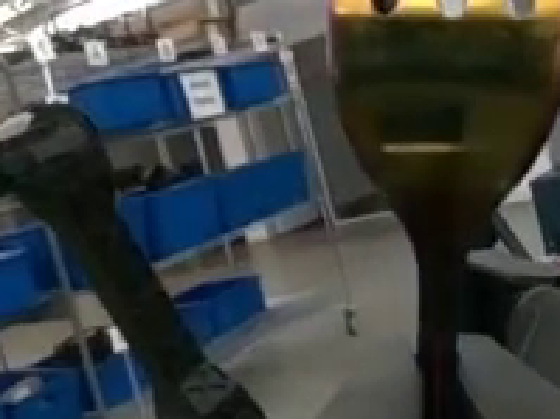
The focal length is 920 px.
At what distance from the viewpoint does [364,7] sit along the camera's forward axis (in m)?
0.086

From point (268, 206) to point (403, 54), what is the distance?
4912mm

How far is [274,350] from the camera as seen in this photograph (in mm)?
4812

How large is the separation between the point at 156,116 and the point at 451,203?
4.373 meters

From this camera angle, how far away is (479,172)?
90mm

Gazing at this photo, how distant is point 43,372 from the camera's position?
3754 mm

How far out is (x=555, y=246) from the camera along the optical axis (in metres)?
2.723

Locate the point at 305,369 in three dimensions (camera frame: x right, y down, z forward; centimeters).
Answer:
(12.8, 76.4, 434.4)

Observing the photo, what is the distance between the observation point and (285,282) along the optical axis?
5395 millimetres

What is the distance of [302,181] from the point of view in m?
5.233

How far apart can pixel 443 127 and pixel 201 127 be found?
4.718 m

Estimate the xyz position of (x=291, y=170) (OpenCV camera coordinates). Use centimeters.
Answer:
(7.4, -22.1, 519.1)

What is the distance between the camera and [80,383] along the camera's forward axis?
12.596 ft

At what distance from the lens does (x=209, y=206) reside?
15.201 feet

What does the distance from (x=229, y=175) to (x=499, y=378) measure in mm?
4694

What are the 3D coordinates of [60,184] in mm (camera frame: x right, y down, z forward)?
(-159, -18, 682)
